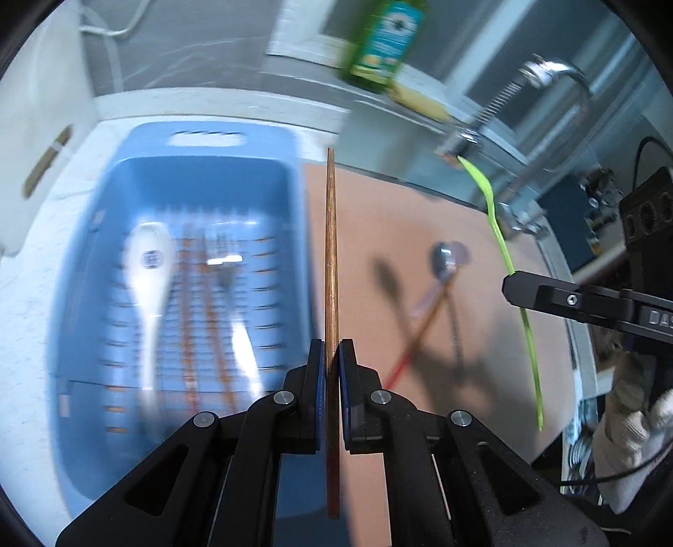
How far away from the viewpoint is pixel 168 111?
288 millimetres

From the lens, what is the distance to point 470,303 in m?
0.28

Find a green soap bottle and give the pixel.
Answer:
[385, 38]

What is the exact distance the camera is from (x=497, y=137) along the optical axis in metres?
0.53

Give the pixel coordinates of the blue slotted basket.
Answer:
(100, 197)

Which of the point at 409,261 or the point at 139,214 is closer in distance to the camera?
the point at 139,214

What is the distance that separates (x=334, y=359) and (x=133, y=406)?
170mm

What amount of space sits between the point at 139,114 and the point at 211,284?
1.163 feet

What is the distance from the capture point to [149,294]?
16.5 centimetres

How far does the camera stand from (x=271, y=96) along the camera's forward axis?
1.049 feet

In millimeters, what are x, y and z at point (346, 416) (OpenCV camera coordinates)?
(4, 43, 73)

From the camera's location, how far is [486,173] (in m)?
0.39

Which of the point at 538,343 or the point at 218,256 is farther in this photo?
the point at 538,343

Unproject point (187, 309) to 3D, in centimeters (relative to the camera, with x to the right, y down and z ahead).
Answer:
(-12.1, 2.5, 19.3)

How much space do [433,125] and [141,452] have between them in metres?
0.61

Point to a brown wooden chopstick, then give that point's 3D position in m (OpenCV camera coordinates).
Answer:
(330, 261), at (-0.001, -0.010, 0.138)

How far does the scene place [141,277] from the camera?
0.16 m

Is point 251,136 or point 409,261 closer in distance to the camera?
point 251,136

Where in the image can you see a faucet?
(547,84)

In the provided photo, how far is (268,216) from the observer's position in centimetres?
24.8

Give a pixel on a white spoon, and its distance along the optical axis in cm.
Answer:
(148, 269), 16.9 cm

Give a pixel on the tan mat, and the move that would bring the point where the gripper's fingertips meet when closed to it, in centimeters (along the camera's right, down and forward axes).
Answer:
(504, 336), offset (22.3, 3.9, 14.5)

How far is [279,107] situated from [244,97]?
0.195ft
